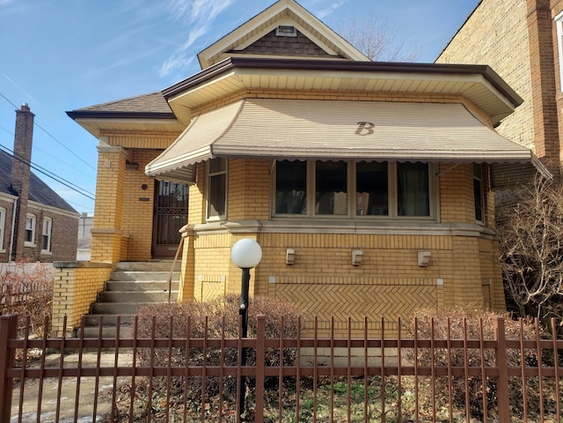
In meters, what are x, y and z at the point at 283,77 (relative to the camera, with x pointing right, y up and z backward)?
(0.04, 2.42, -7.38)

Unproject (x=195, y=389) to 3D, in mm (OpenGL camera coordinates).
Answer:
(-1034, -2137, -4895)

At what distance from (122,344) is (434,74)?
662 centimetres

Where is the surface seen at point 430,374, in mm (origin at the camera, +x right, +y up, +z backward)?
(1371, -1500, -3732)

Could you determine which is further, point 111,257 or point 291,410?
point 111,257

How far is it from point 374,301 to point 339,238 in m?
1.24

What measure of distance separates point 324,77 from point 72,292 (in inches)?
242

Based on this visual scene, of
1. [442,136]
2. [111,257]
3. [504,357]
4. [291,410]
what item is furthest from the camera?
[111,257]

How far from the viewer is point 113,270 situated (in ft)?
31.3

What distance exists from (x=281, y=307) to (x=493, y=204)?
577 cm

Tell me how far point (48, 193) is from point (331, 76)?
26.3 metres

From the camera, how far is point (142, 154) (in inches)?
438

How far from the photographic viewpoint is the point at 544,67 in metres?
10.7

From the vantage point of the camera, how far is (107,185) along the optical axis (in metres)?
9.65

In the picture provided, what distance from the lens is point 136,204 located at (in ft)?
36.4

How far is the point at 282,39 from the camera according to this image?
32.6 feet

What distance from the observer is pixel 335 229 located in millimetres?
7113

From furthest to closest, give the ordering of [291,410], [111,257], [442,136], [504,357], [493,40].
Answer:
[493,40] > [111,257] > [442,136] > [291,410] > [504,357]

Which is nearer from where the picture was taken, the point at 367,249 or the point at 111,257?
the point at 367,249

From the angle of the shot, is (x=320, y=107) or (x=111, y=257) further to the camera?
(x=111, y=257)

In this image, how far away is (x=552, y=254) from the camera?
7.49 metres

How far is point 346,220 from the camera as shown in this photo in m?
7.24

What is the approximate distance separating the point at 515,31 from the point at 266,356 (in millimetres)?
12273
